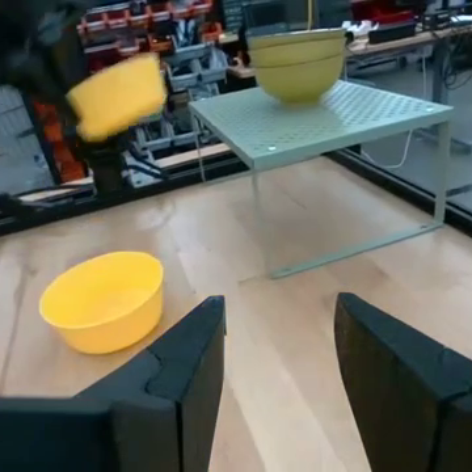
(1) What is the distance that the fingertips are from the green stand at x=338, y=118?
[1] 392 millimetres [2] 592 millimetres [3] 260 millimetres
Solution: [1] 392 millimetres
